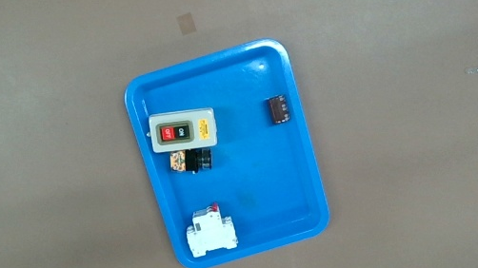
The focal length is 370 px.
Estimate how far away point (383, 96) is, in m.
0.61
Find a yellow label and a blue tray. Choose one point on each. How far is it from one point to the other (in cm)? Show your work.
Yellow label: at (204, 131), depth ≈ 55.9 cm
Blue tray: at (264, 181), depth ≈ 62.6 cm
Gap in the image plane ≈ 12.9 cm
Depth gap = 62.6 - 55.9 = 6.7 cm
Straight-line distance = √(gap in the image plane² + depth gap²) = √(12.9² + 6.7²) = 14.5 cm
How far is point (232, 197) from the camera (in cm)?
63.0
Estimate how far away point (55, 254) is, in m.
0.64
